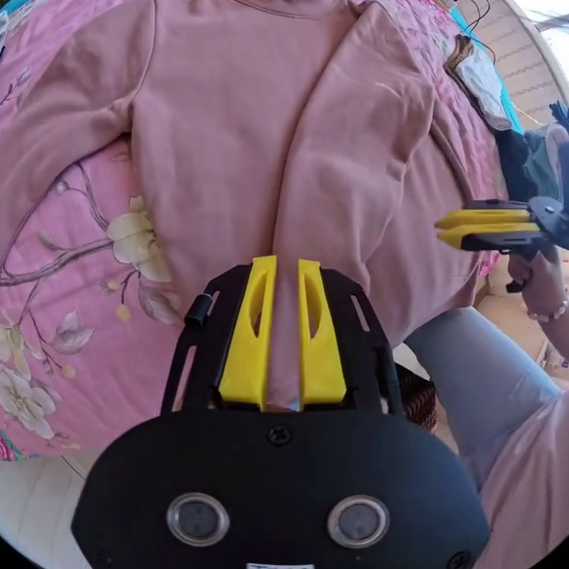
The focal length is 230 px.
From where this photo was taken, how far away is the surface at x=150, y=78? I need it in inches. Close to 5.6 in.
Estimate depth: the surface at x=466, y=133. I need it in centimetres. It's about 29.8 cm away.
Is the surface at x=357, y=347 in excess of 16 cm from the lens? No.
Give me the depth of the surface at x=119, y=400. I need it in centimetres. Maybe 18.4 cm.
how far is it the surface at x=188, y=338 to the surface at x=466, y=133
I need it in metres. They're about 0.560 m apart.
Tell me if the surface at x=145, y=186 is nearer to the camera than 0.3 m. Yes.
